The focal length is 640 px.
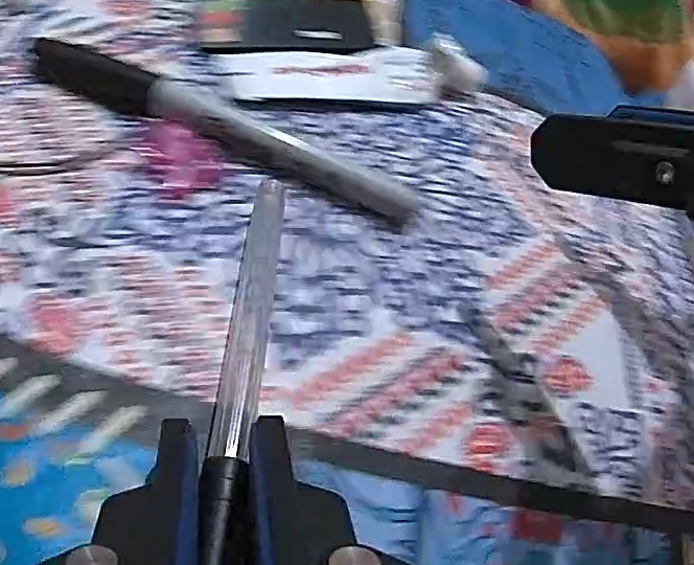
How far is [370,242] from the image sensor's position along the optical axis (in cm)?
18.2

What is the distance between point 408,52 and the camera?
9.31 inches

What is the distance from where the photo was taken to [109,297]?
5.61 inches

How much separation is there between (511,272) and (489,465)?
0.066 m

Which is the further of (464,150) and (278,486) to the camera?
(464,150)

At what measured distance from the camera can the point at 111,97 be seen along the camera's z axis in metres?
0.180

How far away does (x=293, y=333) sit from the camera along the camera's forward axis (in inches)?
6.11

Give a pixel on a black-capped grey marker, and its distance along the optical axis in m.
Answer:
(214,121), 0.182 m

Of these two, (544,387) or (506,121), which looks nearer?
(544,387)

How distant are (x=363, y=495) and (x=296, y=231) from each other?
7.4cm

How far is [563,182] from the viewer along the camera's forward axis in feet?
0.503

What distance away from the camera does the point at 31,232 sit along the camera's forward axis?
145 mm

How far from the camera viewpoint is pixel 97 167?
0.164 meters

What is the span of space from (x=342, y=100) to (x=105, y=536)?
170mm

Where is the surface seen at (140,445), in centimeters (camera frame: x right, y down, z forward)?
(-4.2, 3.4, 12.6)

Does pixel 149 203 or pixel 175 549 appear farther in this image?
pixel 149 203

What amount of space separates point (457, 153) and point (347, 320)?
9.0 centimetres

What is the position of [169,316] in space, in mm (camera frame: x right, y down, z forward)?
(-41, 8, 146)

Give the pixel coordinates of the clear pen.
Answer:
(239,323)
